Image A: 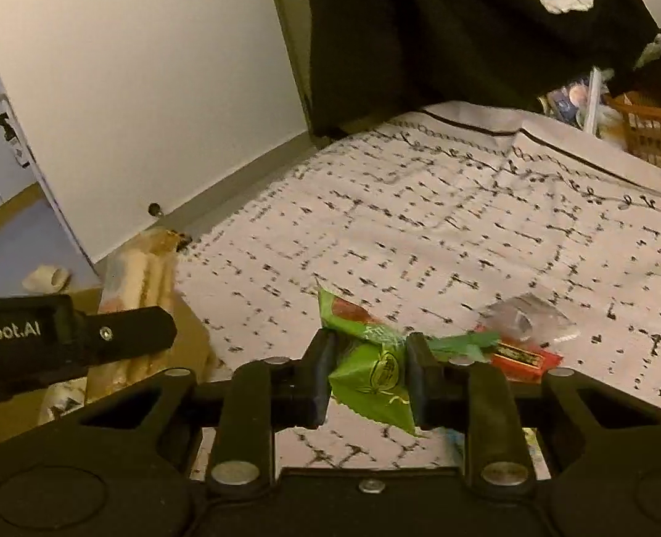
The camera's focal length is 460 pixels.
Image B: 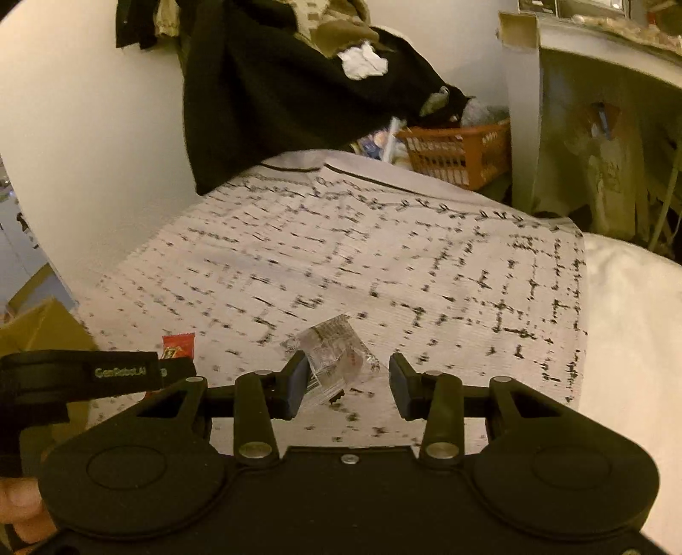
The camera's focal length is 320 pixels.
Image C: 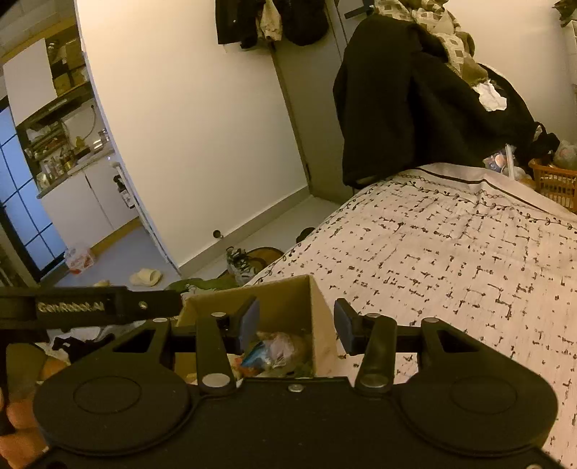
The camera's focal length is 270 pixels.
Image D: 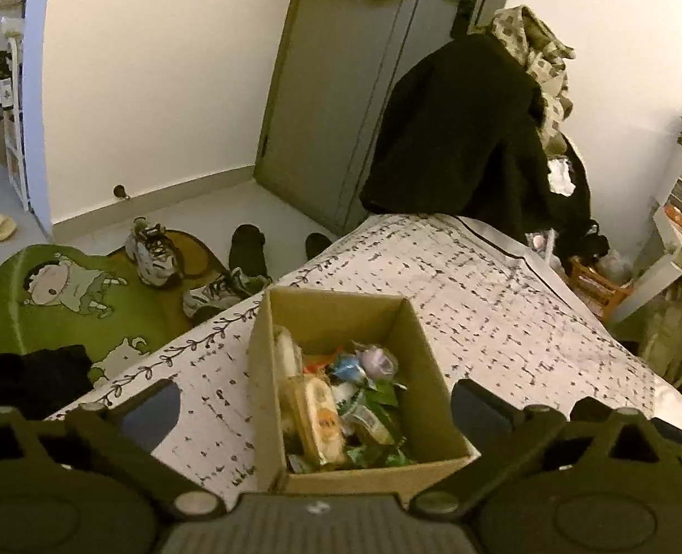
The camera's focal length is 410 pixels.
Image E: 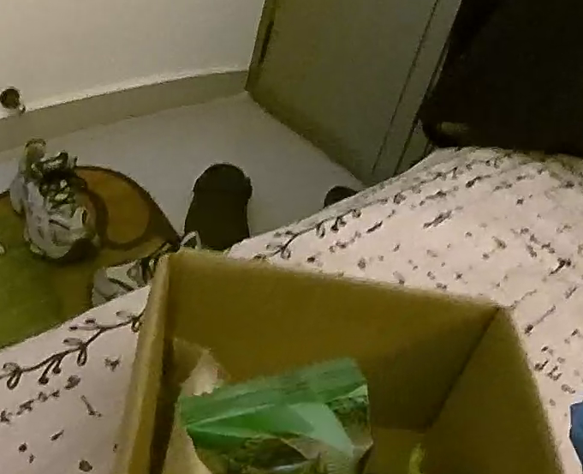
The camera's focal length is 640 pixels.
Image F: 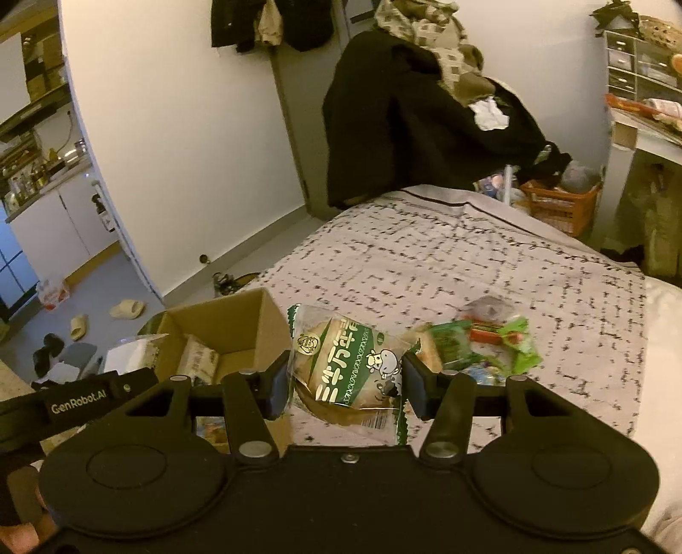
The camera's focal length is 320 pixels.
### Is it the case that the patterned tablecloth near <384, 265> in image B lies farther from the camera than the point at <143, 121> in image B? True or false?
False.

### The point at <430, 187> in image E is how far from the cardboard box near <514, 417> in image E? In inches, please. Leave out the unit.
11.3

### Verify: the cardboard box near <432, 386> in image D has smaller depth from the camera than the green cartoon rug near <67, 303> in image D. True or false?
True.

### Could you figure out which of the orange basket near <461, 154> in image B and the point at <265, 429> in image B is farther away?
orange basket near <461, 154> in image B

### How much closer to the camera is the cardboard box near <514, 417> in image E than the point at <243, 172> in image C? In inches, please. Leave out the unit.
44.6

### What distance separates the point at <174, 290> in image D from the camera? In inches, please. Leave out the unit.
43.6

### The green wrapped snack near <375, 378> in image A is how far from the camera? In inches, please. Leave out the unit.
4.8

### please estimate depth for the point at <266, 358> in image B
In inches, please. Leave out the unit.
9.7

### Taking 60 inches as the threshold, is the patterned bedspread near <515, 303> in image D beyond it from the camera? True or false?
False.

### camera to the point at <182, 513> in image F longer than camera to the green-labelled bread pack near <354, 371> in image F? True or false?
False.

